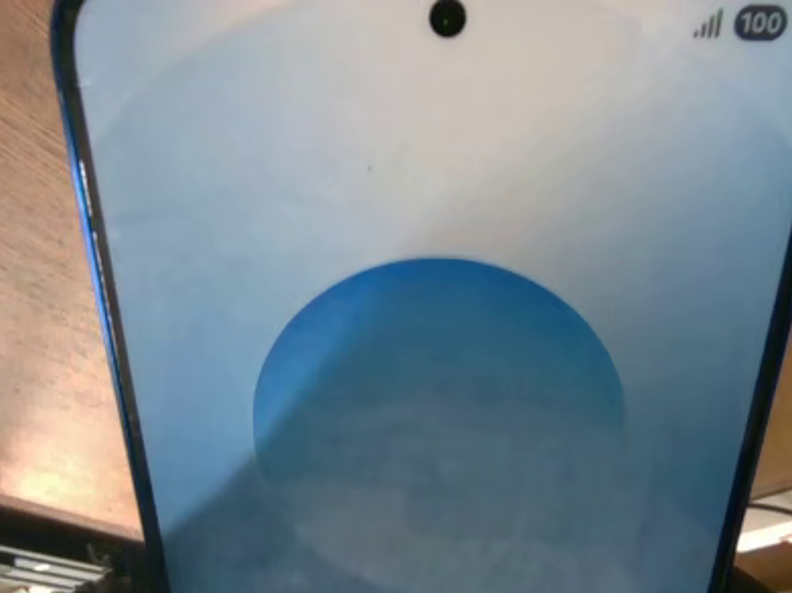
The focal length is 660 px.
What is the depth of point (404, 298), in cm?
7.0
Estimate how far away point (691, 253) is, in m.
0.067
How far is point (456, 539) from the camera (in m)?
0.081
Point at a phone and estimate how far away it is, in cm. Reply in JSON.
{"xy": [450, 205], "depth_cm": 6.6}
